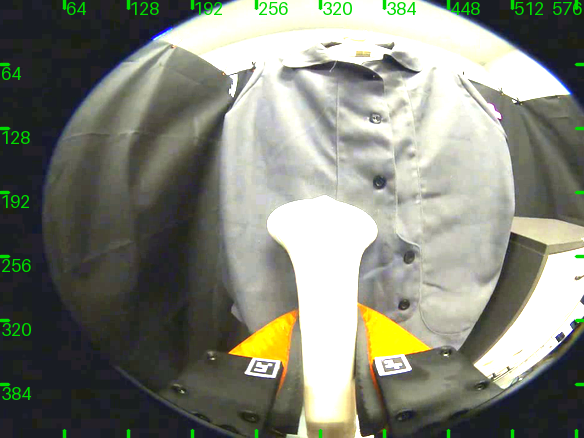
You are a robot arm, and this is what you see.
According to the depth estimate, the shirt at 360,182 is 22.2 centimetres from the camera.
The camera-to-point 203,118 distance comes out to 78.2 centimetres.
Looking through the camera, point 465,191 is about 18.1 centimetres away.
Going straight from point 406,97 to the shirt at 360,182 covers 17.8 centimetres.
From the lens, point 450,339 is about 16.9 centimetres away.
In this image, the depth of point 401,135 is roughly 20.8 centimetres.
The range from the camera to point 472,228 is 17.6 centimetres.
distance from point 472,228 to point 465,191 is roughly 5.6 centimetres
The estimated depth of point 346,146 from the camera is 22.6 centimetres.
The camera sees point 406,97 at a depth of 20.3 centimetres.
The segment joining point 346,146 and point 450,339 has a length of 35.5 centimetres.
